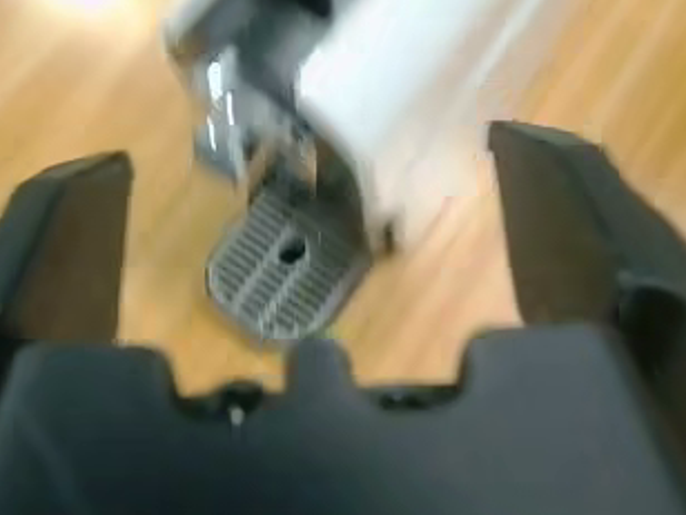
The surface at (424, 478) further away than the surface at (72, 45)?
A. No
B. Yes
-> A.
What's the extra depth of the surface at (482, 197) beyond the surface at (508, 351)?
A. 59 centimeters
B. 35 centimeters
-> B.
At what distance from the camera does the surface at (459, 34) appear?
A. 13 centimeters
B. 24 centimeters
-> B.
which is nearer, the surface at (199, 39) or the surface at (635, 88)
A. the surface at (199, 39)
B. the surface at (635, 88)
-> A.
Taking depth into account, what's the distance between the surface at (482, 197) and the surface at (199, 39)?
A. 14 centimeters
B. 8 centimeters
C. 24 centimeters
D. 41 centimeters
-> C.
